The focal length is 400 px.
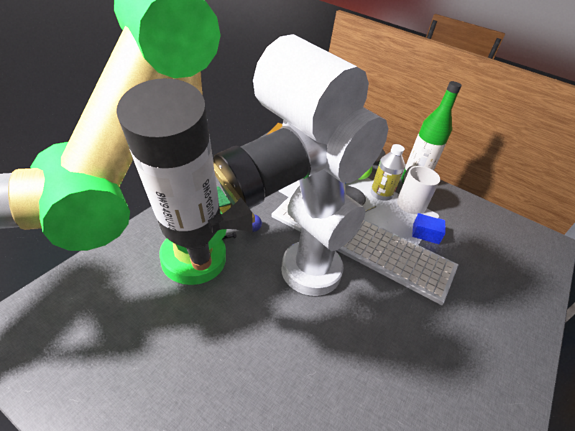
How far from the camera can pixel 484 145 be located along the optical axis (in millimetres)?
1251

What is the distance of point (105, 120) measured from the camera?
1.618 feet

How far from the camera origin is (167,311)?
2.483 ft

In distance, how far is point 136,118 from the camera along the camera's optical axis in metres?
0.34

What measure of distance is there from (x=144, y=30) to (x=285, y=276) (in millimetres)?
531

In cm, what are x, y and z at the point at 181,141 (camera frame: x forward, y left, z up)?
(34.3, 9.2, 6.4)

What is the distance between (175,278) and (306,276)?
265mm

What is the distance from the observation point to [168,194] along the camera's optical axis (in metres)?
0.40

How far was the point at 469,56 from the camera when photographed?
114.4 centimetres

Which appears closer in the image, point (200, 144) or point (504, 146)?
point (200, 144)

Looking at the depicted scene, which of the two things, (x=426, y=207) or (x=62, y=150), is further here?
(x=426, y=207)

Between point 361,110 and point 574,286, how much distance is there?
2132 millimetres

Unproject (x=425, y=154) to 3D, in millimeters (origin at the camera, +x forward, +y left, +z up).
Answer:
(1059, -369, 164)

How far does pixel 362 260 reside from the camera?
0.90 metres

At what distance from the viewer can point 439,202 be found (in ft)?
3.63

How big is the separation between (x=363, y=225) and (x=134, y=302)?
54.1 cm

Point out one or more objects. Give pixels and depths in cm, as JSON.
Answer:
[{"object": "block", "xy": [428, 228], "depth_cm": 95.8}, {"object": "bottle", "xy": [434, 132], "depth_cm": 101.5}, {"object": "keyboard", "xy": [393, 258], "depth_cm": 90.6}]

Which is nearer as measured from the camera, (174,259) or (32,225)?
(32,225)
